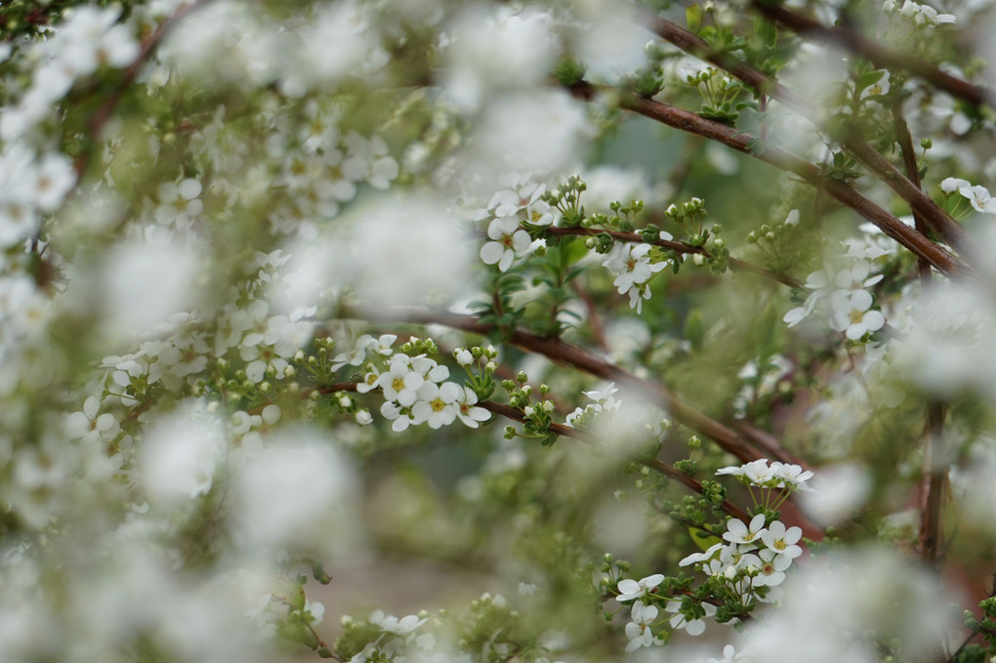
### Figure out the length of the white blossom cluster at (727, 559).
4.2 cm

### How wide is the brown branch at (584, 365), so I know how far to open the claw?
0.4 cm

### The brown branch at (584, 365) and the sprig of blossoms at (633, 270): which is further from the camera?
The brown branch

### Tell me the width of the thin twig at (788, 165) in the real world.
0.3 cm

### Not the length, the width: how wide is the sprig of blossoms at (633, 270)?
1.2 cm

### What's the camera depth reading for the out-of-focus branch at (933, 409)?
23.4 cm

